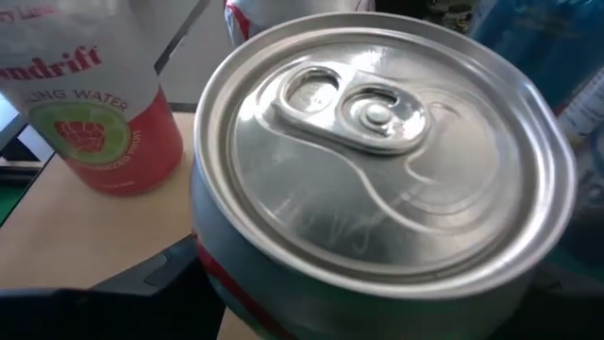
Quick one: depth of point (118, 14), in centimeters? roughly 13.3 cm
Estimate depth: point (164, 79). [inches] roughly 81.6 in
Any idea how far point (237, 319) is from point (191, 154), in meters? roughly 0.115 m
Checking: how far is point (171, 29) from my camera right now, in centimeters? roughly 250.4 cm
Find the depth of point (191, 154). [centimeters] roughly 21.3 cm
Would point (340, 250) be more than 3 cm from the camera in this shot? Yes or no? yes
